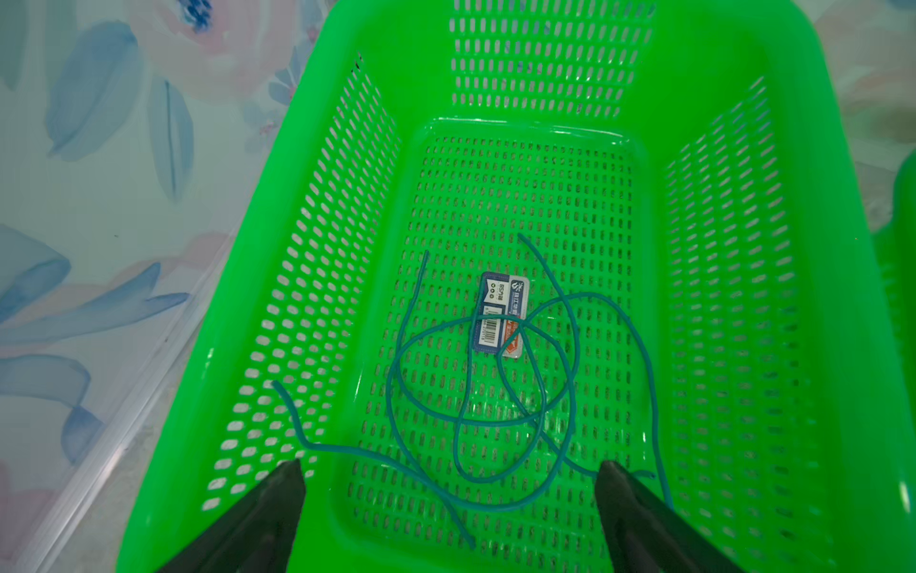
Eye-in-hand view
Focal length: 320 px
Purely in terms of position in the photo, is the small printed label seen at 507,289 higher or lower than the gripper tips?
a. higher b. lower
a
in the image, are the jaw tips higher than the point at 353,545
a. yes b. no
a
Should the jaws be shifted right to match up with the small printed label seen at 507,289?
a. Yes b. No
a
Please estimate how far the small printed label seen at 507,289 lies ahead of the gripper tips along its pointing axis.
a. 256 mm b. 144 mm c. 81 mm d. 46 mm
b
